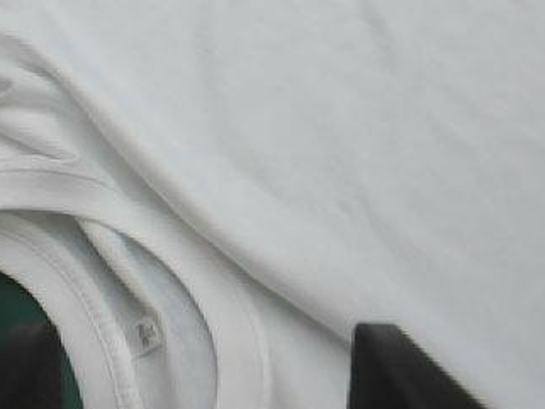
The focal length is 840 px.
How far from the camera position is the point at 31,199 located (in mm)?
398

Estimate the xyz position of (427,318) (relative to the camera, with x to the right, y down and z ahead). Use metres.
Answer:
(0.070, 0.051, 0.393)

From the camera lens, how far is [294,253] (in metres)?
0.402

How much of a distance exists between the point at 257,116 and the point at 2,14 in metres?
0.155

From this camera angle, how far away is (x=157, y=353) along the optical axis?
37.7cm

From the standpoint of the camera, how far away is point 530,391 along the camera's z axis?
1.251 ft

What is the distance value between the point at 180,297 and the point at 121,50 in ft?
0.478

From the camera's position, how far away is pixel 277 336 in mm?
384

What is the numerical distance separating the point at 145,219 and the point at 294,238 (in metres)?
0.073

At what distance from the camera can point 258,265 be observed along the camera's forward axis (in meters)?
0.398

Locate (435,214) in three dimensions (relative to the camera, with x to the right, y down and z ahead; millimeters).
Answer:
(78, 5, 417)

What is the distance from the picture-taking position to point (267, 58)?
17.77 inches

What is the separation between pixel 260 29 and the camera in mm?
460

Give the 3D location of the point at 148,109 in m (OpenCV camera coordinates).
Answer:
(-0.065, -0.050, 0.432)

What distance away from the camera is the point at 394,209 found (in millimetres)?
417

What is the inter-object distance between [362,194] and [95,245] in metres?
0.132

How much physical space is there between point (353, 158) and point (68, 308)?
0.159m

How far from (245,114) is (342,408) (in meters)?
0.155
